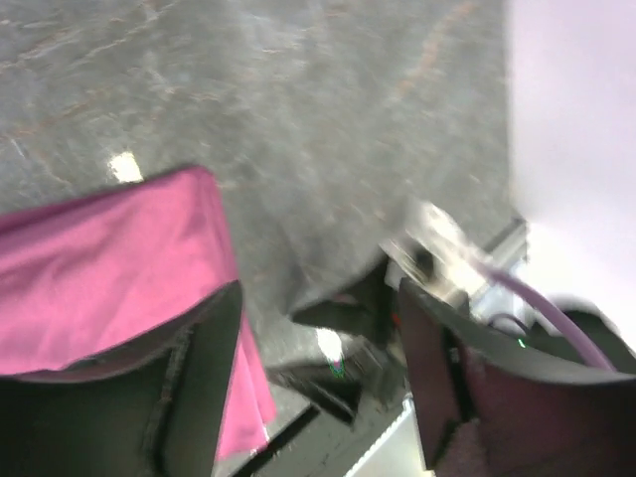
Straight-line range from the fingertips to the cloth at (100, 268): 18.2 cm.
